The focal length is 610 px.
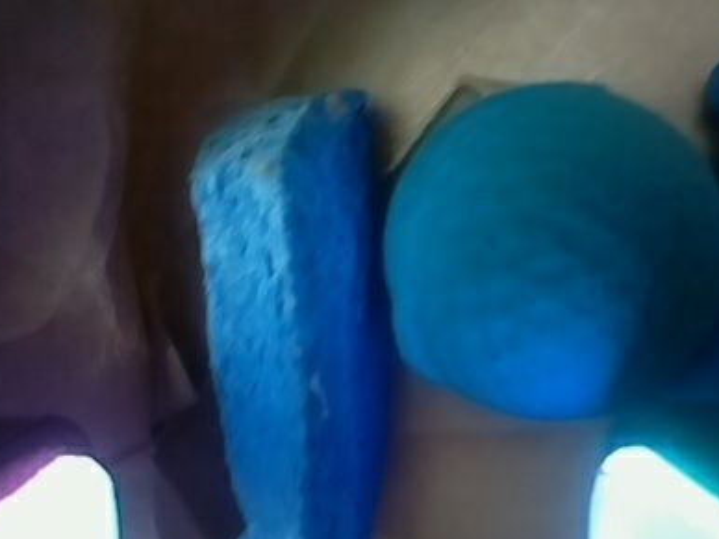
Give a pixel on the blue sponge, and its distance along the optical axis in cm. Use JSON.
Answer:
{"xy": [299, 349], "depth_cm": 7.1}

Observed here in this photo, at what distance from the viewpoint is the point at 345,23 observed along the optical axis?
0.295ft

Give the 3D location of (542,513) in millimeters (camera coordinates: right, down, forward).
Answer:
(28, 38, 95)

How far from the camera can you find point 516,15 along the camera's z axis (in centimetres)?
8.7

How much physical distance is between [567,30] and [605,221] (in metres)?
0.035

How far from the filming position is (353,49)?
0.090 meters

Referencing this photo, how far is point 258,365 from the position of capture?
0.073 meters

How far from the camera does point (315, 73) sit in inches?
3.60

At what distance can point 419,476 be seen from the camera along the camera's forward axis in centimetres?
9.9

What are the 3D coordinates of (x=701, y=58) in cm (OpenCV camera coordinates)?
(4.7, -2.9, 8.2)

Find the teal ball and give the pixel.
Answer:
[553, 254]

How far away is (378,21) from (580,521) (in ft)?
0.266

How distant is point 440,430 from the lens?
97mm

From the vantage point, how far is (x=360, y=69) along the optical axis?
3.58 inches

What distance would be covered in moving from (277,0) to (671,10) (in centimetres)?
5.6
